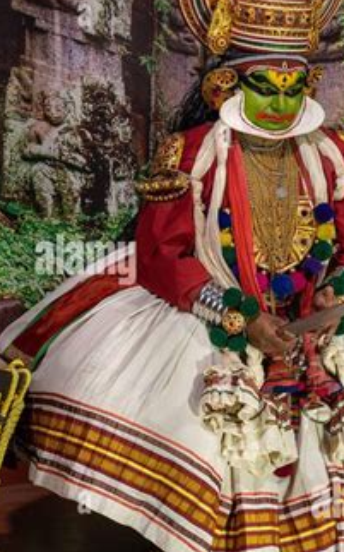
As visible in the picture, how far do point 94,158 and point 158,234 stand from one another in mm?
2756

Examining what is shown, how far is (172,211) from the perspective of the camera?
14.1ft

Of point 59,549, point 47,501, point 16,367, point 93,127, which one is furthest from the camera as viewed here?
point 93,127

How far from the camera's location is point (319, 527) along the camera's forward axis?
13.5 ft

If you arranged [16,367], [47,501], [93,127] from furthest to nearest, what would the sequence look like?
[93,127] > [47,501] > [16,367]

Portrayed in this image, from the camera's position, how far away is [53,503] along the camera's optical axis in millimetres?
5463

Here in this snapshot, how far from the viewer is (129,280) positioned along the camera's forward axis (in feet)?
14.6

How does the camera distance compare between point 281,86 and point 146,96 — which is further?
point 146,96

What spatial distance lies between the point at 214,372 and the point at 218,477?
306 millimetres

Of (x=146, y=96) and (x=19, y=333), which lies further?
(x=146, y=96)

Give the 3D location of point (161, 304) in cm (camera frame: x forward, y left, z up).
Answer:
(428, 3, -9)

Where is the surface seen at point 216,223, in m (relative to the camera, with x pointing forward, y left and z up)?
(4.35, -0.14, 0.17)

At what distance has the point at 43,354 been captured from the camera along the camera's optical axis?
424cm

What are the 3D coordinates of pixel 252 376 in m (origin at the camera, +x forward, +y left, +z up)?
(4.03, -0.24, -0.30)

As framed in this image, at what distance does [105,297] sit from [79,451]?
60 centimetres

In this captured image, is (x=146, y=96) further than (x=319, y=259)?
Yes

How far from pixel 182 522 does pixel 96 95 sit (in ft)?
11.6

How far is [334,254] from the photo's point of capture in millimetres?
4570

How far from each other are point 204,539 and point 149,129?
3.96 m

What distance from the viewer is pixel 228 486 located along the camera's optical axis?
4085 mm

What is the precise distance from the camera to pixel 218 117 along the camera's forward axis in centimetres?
448

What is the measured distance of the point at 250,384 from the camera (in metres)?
4.00

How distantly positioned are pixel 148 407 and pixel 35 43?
296cm
